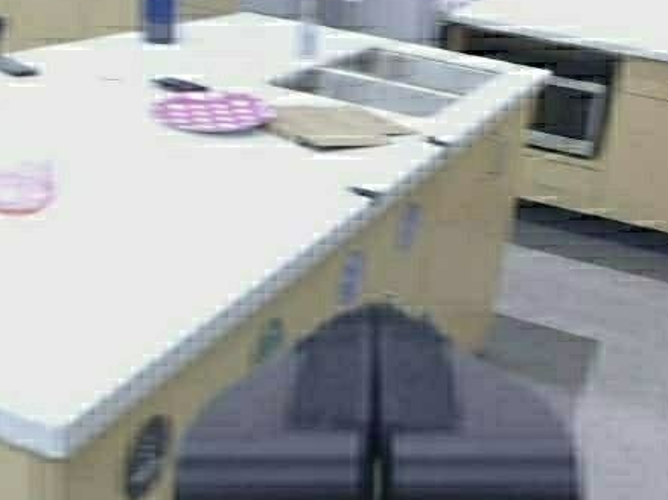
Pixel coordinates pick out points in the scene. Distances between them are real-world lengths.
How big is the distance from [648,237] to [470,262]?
1904 mm

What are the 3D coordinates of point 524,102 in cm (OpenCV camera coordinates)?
(46.8, -36.4, 248.5)

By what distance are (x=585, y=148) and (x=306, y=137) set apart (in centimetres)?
248.5

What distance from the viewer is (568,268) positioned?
11.744 ft

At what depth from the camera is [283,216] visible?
4.370ft

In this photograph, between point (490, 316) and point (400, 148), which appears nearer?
point (400, 148)

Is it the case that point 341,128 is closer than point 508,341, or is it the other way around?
point 341,128

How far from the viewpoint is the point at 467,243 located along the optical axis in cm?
226.3

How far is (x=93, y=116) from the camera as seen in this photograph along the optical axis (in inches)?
65.85

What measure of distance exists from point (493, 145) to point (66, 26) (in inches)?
114.95

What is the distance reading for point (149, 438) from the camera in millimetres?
1020

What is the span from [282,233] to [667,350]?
208.9 centimetres

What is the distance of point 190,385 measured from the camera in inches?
42.40

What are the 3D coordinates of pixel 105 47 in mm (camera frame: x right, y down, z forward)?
(-480, -426, 2180)

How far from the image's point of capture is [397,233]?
1.70m

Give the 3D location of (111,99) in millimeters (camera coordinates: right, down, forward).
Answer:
(-383, -260, 1783)

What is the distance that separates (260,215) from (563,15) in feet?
10.01

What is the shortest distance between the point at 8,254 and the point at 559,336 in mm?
2186

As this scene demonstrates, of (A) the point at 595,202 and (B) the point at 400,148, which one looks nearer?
(B) the point at 400,148

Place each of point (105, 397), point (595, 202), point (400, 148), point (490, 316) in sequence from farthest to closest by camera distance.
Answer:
point (595, 202), point (490, 316), point (400, 148), point (105, 397)

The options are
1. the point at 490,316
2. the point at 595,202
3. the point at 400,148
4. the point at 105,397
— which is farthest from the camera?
the point at 595,202

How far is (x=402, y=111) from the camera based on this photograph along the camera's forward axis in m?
2.17

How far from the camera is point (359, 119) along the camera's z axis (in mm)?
1850
